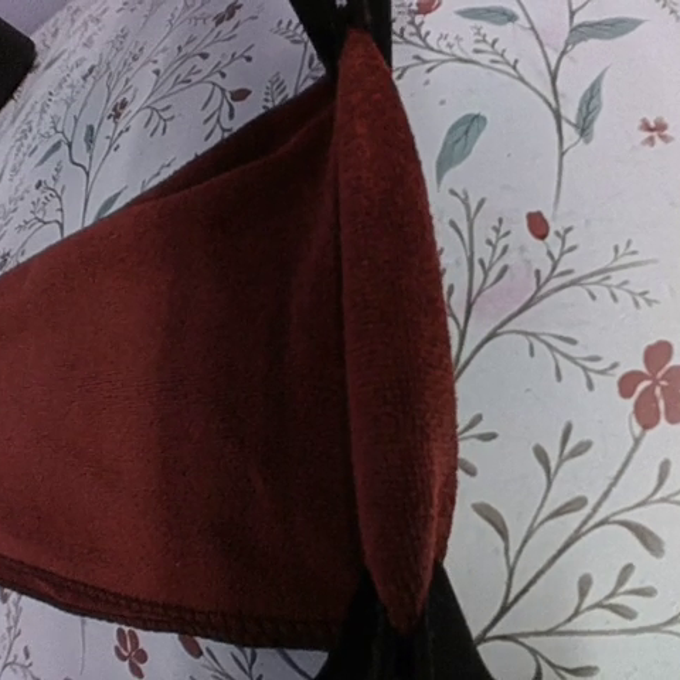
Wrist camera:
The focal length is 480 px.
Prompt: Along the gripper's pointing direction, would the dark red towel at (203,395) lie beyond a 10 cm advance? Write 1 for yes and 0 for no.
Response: 0

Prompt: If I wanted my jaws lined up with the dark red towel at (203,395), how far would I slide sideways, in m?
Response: 0.054 left

